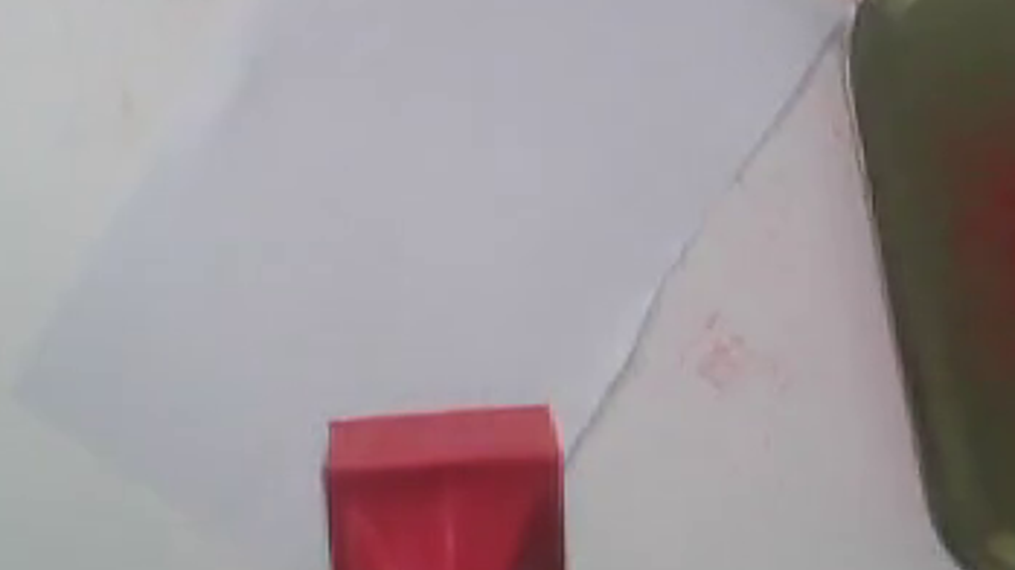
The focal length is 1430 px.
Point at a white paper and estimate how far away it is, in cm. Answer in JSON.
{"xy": [423, 184], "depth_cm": 28.7}
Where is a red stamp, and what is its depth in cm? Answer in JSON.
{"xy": [443, 519], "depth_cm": 11.4}
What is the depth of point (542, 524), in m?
0.116
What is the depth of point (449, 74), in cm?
28.3
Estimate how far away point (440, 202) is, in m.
0.287
